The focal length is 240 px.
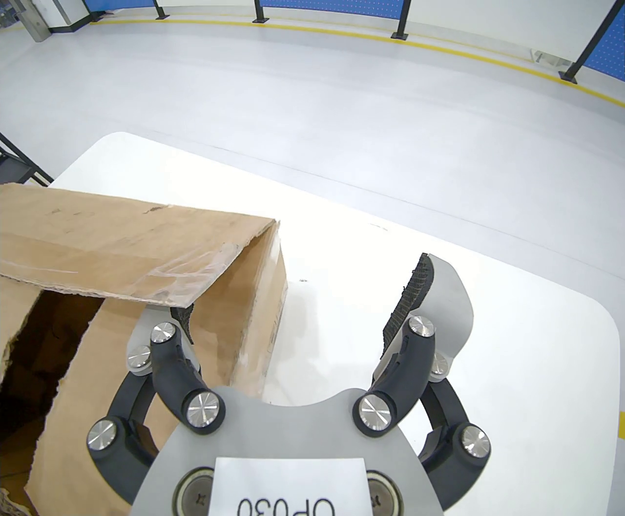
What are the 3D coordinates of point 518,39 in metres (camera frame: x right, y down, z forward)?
(1.825, -1.741, 1.594)

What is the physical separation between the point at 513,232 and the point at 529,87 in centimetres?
148.9

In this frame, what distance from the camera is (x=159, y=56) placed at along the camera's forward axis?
6.767 feet

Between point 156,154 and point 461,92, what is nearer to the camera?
point 156,154

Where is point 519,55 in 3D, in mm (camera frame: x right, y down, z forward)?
(1937, -1706, 1712)

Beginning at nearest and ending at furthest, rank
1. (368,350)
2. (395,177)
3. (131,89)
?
1. (368,350)
2. (395,177)
3. (131,89)

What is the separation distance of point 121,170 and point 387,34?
2.65 meters

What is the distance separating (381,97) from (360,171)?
0.73 m

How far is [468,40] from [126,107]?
9.465ft

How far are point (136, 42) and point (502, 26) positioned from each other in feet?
11.19

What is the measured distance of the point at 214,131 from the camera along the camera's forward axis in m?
1.51

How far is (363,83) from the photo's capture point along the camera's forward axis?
1.65 meters

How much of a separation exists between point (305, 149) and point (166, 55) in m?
1.85

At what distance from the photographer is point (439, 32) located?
5.954ft

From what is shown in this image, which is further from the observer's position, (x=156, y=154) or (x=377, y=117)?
(x=377, y=117)

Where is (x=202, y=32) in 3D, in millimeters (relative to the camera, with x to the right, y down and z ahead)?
(-928, -2222, 2219)

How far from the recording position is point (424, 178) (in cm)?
123.0

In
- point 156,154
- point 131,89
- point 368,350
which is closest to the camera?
point 368,350

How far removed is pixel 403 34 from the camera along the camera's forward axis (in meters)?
1.92

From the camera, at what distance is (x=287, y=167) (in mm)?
1318

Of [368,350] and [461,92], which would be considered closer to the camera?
[368,350]

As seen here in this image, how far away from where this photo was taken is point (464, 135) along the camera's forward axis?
53.66 inches

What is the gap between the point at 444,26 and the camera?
1761mm
